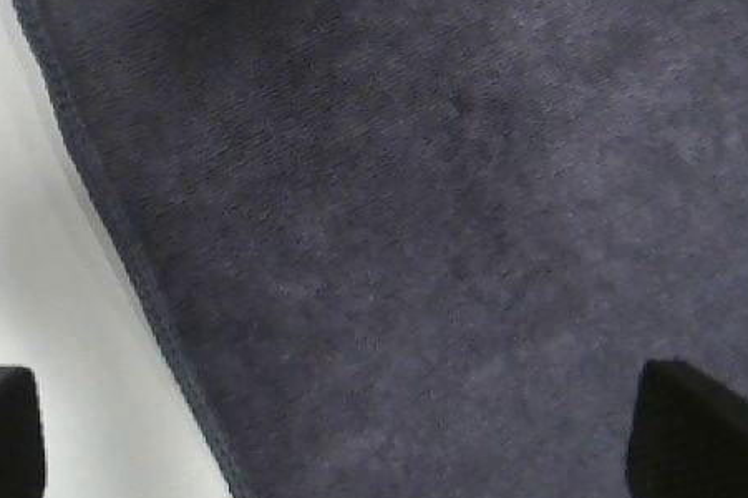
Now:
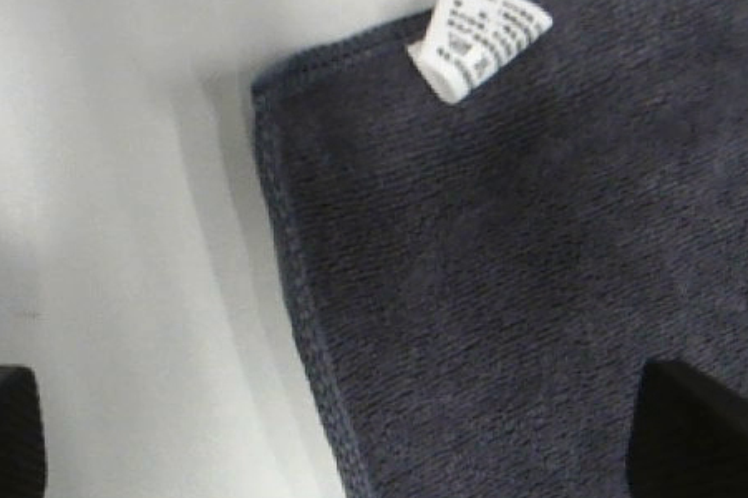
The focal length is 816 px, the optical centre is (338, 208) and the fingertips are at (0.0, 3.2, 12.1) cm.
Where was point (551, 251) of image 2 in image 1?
[279, 74]
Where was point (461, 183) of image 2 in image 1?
[180, 15]
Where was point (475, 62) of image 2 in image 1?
out of view
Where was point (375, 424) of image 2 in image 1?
[148, 214]
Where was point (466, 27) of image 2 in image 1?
out of view
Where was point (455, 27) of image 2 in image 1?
out of view
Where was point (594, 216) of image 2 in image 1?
[310, 44]
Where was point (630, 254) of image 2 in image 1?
[347, 73]
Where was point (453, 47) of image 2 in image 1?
out of view
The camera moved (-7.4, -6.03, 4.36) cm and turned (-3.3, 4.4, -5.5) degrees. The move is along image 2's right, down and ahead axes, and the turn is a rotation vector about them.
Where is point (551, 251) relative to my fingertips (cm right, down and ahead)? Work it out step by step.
Match in image 1: (279, 74)
Lens distortion: small
Corrected for the turn = (279, 74) rotated by (3.3, -4.4, 5.5) degrees = (230, 16)
Parallax in x = 230 - 551 = -321 px
Pixels from centre = 230 - 338 = -108 px
Depth = (focal length * move right - pixels from centre * move ahead) / parallax = (816 * (-7.4) - (-108) * 4.36) / (-321) = (-6038.4 - (-470.88)) / (-321) = -5567.52 / (-321) = 17.3 cm
Right of the camera = (x - centre x) * depth / focal length = (551 - 338) * 17.3 / 816 = 4.5 cm
Down from the camera = (y - centre y) * depth / focal length = (251 - 208) * 17.3 / 816 = 0.9 cm
From the fingertips = (right, down, depth) - fingertips = (4.5, 0.9, 17.3) - (0.0, 3.2, 12.1) = (4.5, -2.3, 5.2) cm
Is that point where the fingertips would close? no
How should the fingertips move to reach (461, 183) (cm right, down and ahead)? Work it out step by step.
Match in image 1: (180, 15)
Lens distortion: small
Corrected for the turn = (180, 15) rotated by (3.3, -4.4, 5.5) degrees = (133, -57)
Parallax in x = 133 - 461 = -328 px
Pixels from centre = 133 - 338 = -205 px
Depth = (focal length * move right - pixels from centre * move ahead) / parallax = (816 * (-7.4) - (-205) * 4.36) / (-328) = (-6038.4 - (-893.8)) / (-328) = -5144.6 / (-328) = 15.7 cm
Right of the camera = (x - centre x) * depth / focal length = (461 - 338) * 15.7 / 816 = 2.4 cm
Down from the camera = (y - centre y) * depth / focal length = (183 - 208) * 15.7 / 816 = -0.5 cm
From the fingertips = (right, down, depth) - fingertips = (2.4, -0.5, 15.7) - (0.0, 3.2, 12.1) = (2.4, -3.7, 3.6) cm
Is that point where the fingertips would close? no
